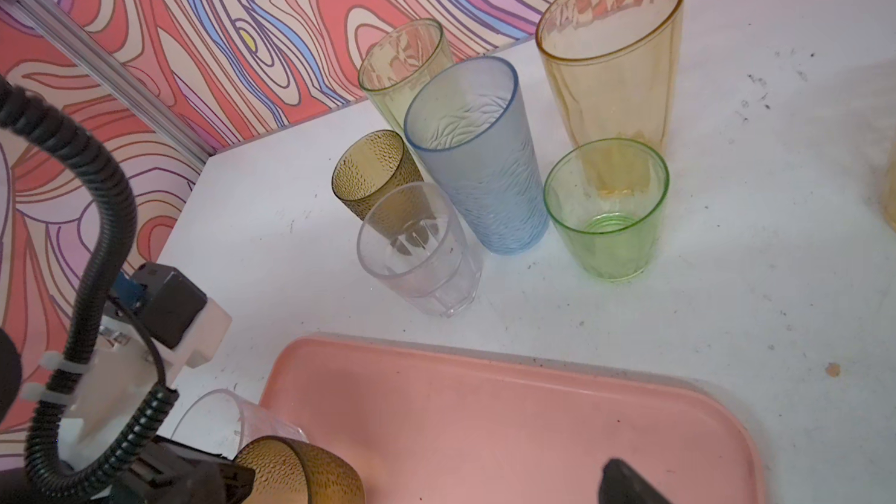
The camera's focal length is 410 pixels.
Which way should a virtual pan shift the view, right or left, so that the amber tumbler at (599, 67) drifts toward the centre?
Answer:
Right.
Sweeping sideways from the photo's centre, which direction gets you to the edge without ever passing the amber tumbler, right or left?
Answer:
Left.
